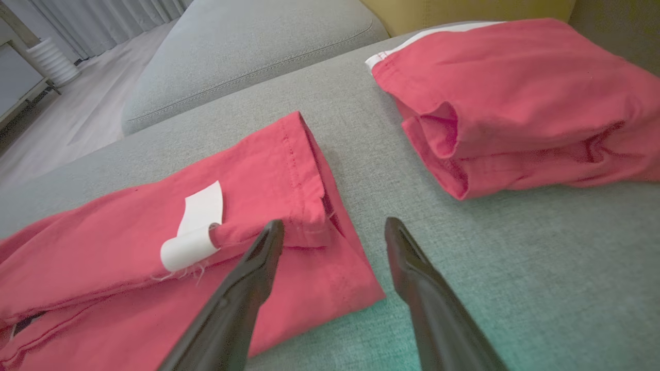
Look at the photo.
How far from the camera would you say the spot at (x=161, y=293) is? approximately 14 cm
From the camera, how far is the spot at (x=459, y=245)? approximately 13 cm
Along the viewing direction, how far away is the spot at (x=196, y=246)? approximately 12 cm
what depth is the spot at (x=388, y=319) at approximately 12 cm
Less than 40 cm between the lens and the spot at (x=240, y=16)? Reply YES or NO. NO
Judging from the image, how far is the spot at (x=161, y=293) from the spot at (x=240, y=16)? approximately 63 cm
